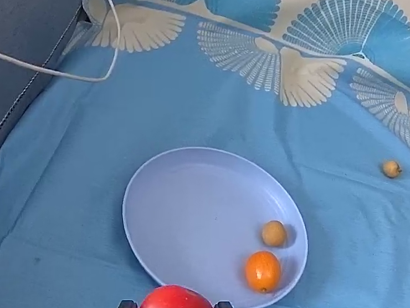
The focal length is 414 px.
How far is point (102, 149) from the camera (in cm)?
44.6
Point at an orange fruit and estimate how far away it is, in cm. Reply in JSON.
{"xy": [263, 270], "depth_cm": 37.2}
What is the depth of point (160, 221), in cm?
40.2
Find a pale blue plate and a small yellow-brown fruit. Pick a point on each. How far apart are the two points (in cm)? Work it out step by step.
Pale blue plate: pixel (190, 207), depth ≈ 42.3 cm
Small yellow-brown fruit: pixel (274, 233), depth ≈ 41.1 cm
Difference in the image plane ≈ 8.9 cm
Depth difference = 42.3 - 41.1 = 1.2 cm
Distance = sqrt(difference in the image plane^2 + depth difference^2) = sqrt(8.9^2 + 1.2^2) = 9.0 cm
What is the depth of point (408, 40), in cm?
60.4
